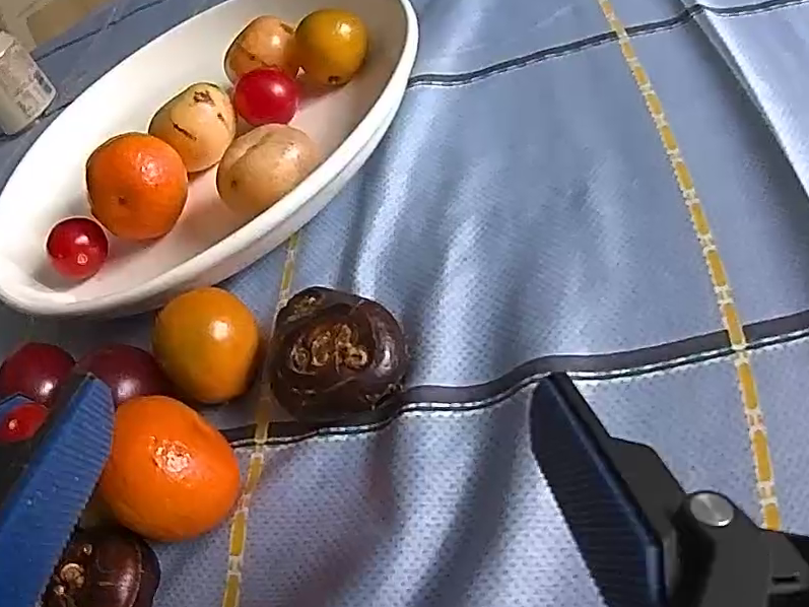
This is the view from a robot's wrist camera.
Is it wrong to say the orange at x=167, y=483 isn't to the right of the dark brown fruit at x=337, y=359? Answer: no
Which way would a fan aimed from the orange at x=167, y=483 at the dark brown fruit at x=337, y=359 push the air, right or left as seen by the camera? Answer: right
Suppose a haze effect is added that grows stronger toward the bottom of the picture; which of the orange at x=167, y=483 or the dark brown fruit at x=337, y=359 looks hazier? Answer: the orange
